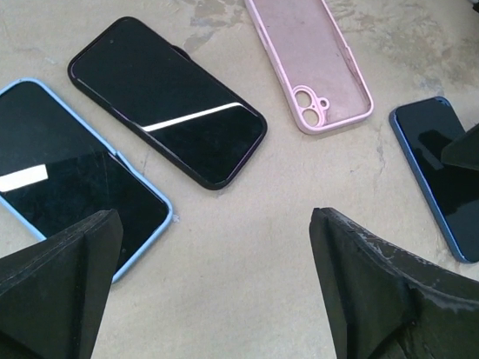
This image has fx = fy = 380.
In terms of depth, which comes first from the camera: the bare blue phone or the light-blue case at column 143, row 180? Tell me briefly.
It's the light-blue case.
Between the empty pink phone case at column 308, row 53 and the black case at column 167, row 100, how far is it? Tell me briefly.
Straight line: 5.5 inches.
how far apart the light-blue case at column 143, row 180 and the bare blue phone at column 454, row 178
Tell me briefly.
I get 10.5 inches.
